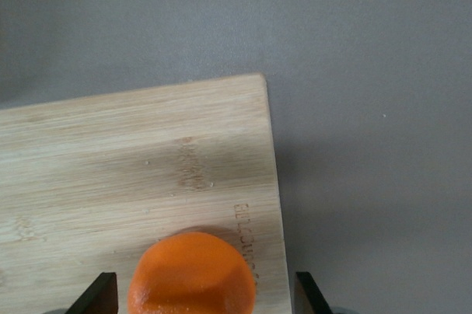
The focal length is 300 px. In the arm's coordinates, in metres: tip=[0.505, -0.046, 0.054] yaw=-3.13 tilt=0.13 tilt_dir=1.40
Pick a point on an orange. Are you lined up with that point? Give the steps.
Orange: pixel (193, 290)
Where the gripper would land: (206, 278)
Error right in the picture ~ -0.006 m
Error up in the picture ~ 0.001 m
Picture right, in the arm's axes = (cos(yaw), sin(yaw)) = (cos(-3.13), sin(-3.13)) = (-1.000, -0.012)
Picture up, in the arm's axes = (-sin(yaw), cos(yaw)) = (0.012, -1.000)
Move = error right * picture right + error up * picture up = -0.006 * (-1.000, -0.012) + 0.001 * (0.012, -1.000) = (0.006, -0.001) m
Goal = tip + move = (0.505, -0.046) + (0.006, -0.001) = (0.511, -0.047) m
Distance to move = sqrt(0.006**2 + (-0.001)**2) = 0.006 m
Lined up (within 0.02 m)? 0.006 < 0.02, so yes
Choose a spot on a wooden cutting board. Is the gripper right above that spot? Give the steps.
Wooden cutting board: pixel (91, 177)
Where the gripper would land: (206, 278)
Error right in the picture ~ -0.080 m
Error up in the picture ~ 0.046 m
Picture right, in the arm's axes = (cos(yaw), sin(yaw)) = (cos(-3.13), sin(-3.13)) = (-1.000, -0.012)
Picture up, in the arm's axes = (-sin(yaw), cos(yaw)) = (0.012, -1.000)
Move = error right * picture right + error up * picture up = -0.080 * (-1.000, -0.012) + 0.046 * (0.012, -1.000) = (0.081, -0.045) m
Goal = tip + move = (0.505, -0.046) + (0.081, -0.045) = (0.586, -0.091) m
Distance to move = sqrt(0.081**2 + (-0.045)**2) = 0.093 m
Lined up (within 0.02 m)? 0.093 >= 0.02, so no
